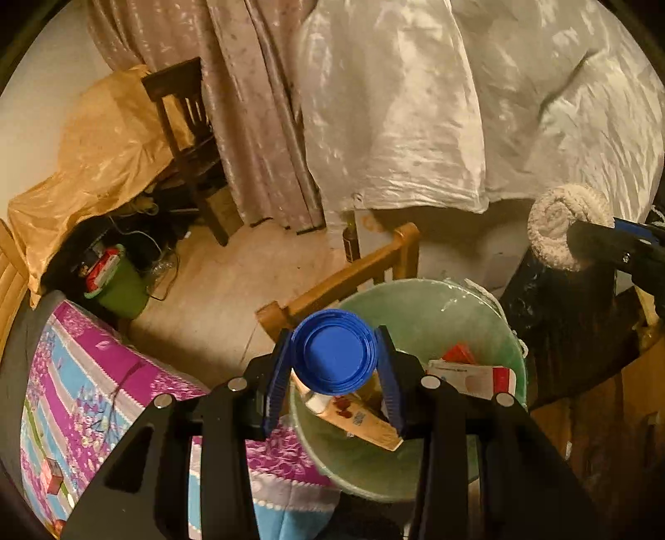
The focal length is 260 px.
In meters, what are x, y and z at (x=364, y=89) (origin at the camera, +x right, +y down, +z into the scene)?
(0.050, -0.316, 0.349)

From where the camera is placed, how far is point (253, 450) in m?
0.22

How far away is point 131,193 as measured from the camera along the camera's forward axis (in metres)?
0.87

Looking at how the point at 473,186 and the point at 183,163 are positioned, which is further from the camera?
the point at 183,163

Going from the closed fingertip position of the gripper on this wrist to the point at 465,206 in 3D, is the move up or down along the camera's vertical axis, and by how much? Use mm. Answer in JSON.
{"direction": "up", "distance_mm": 129}

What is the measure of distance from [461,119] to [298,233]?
1.02 m

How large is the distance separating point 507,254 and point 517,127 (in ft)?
1.27

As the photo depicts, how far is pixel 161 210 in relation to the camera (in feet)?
3.75

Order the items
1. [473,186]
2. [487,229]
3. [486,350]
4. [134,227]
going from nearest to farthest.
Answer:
[486,350] → [473,186] → [487,229] → [134,227]

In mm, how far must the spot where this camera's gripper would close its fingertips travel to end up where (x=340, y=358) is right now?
16

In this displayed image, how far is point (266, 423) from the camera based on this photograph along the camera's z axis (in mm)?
64

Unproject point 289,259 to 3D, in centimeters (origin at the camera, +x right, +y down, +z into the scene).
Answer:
(-20.0, -6.6, 112.2)

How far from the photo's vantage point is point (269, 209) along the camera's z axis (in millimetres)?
1240

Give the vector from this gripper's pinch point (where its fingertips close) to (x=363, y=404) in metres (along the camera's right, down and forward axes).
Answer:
(0.028, 0.091, 0.092)

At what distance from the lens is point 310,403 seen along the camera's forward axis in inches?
7.50

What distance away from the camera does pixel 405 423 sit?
0.211 ft

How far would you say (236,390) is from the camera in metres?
0.07

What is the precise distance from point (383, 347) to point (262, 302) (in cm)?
95.3

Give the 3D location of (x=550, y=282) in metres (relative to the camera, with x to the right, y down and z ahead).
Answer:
(0.549, 0.020, 0.477)

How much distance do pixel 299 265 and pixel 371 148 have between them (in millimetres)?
762

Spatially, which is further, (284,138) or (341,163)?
(284,138)

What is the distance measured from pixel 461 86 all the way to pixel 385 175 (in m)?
0.19

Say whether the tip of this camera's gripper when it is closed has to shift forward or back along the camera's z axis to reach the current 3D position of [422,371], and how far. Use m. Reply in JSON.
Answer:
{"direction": "back", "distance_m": 0.046}

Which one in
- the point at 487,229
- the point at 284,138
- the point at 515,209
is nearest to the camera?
the point at 515,209

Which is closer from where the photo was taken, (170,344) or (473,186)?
(473,186)

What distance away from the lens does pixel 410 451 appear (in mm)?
240

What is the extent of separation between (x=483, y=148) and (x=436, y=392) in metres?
0.32
